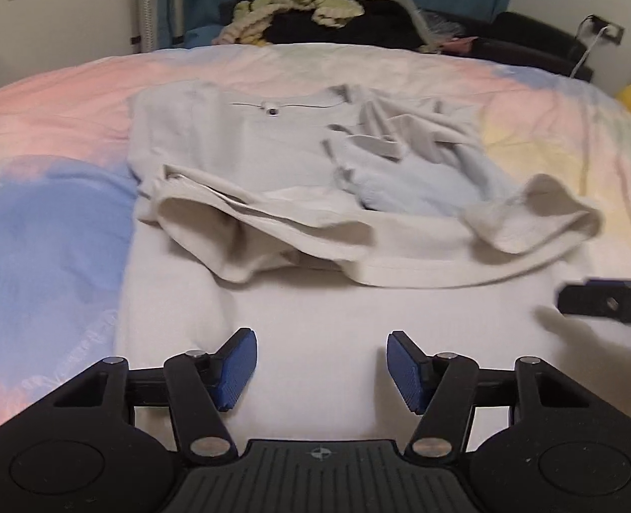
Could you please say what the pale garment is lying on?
It is lying on a multicoloured, pastel fabric cover.

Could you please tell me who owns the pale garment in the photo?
I'm sorry, but the photo doesn't show who owns the garment.

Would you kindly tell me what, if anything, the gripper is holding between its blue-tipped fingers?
The gripper isn't holding anything, as its blue-tipped fingers are open with nothing gripped between them.

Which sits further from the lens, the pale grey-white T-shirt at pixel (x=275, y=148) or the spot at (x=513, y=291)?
pale grey-white T-shirt at pixel (x=275, y=148)

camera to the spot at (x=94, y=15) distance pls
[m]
1.116

